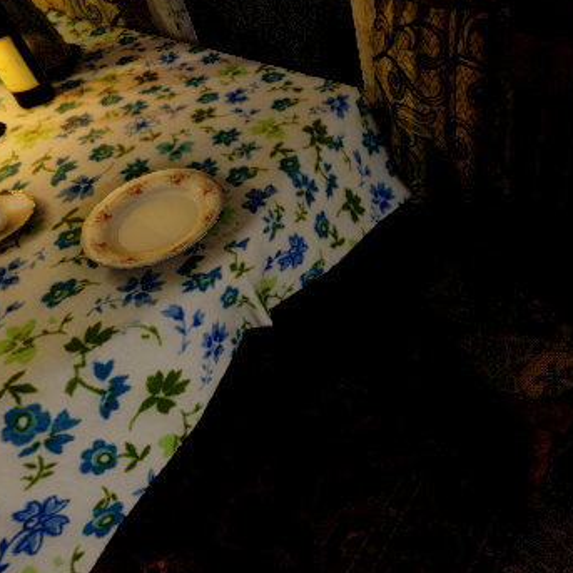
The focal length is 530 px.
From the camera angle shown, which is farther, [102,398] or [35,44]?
[35,44]

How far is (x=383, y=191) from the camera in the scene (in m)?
1.49

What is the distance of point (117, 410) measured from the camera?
111 centimetres

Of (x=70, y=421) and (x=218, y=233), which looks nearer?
(x=70, y=421)

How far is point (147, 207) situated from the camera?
1246 mm

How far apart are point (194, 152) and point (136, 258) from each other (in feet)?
1.21

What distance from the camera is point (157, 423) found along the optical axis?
116 cm

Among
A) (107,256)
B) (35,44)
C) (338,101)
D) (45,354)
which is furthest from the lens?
(35,44)

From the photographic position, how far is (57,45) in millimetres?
1782

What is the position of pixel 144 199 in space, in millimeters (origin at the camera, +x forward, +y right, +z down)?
(1263, -308, -207)

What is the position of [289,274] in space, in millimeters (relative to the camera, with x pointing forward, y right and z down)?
(1271, 16, -37)

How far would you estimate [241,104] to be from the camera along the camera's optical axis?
4.82 feet

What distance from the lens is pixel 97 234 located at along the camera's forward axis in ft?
3.94

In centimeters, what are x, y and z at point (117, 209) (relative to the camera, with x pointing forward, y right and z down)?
(125, -36, -18)

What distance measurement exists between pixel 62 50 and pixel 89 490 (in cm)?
137

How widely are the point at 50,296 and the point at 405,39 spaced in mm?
935

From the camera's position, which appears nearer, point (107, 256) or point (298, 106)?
point (107, 256)

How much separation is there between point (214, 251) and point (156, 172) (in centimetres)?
29

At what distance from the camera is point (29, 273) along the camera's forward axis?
122cm

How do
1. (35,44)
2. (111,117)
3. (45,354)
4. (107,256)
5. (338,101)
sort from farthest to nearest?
(35,44) > (111,117) > (338,101) > (107,256) > (45,354)

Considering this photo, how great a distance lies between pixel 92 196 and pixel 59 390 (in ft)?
1.62

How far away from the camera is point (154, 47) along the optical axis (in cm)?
183

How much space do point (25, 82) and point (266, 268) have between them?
1007mm
